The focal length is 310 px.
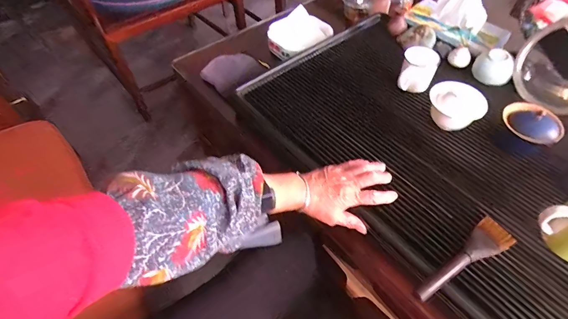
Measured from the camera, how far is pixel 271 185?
1.370 feet

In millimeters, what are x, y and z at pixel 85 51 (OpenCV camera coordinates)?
(-334, -182, 530)

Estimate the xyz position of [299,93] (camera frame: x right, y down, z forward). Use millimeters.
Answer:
(39, -164, 780)

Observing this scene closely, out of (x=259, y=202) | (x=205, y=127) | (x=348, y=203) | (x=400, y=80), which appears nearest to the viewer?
(x=259, y=202)

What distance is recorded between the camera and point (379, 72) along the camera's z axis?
2.766 ft

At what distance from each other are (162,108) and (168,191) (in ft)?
1.99

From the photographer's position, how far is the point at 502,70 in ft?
2.08

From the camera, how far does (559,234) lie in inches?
16.52

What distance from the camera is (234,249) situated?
1.247 ft

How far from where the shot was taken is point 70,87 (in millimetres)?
634

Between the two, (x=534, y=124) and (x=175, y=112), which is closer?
(x=534, y=124)

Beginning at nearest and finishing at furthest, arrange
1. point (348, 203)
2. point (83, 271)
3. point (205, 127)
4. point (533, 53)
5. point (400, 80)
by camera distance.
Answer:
point (83, 271), point (348, 203), point (400, 80), point (533, 53), point (205, 127)

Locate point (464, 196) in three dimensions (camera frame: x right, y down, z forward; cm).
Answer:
(43.6, 8.8, 75.7)

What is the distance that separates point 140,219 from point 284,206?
0.21m

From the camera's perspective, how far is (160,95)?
2.663 ft

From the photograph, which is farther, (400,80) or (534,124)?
(400,80)

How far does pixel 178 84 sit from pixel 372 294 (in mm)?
641

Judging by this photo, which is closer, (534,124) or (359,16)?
(534,124)

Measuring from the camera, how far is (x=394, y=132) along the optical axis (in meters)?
0.83

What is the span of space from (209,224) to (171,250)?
0.152ft

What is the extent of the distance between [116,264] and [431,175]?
0.76 m

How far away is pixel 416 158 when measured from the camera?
0.82 meters

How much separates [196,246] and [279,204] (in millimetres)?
134
